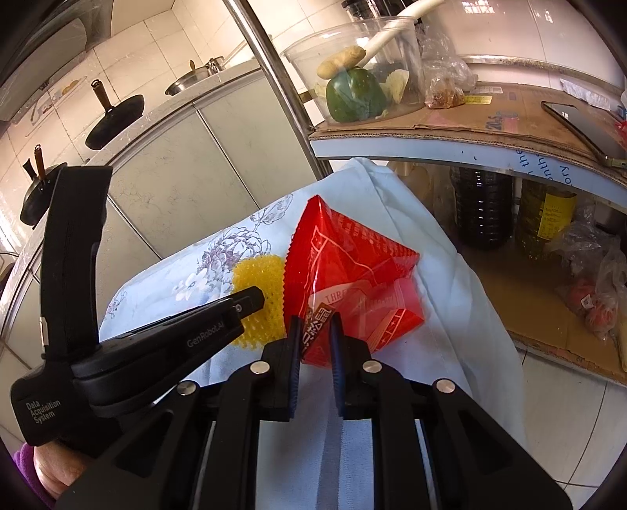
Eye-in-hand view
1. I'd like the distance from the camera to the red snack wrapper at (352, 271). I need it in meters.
about 0.105 metres
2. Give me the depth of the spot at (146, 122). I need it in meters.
about 0.515 metres
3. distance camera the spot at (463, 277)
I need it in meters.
about 0.134 metres
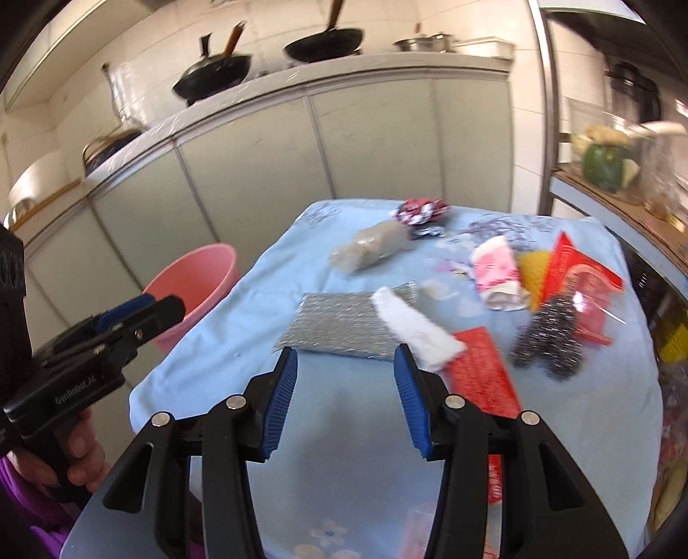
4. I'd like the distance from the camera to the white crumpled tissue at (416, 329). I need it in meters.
about 0.200 metres
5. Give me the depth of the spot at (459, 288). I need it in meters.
about 0.263 metres
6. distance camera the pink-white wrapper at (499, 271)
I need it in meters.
about 0.222 metres
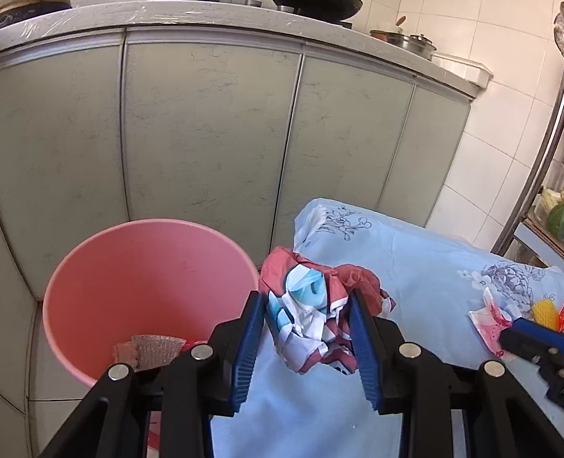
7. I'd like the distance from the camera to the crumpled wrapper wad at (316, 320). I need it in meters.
about 0.104 metres
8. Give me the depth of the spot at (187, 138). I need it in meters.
about 0.589 metres
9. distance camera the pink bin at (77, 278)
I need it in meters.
about 0.255 metres
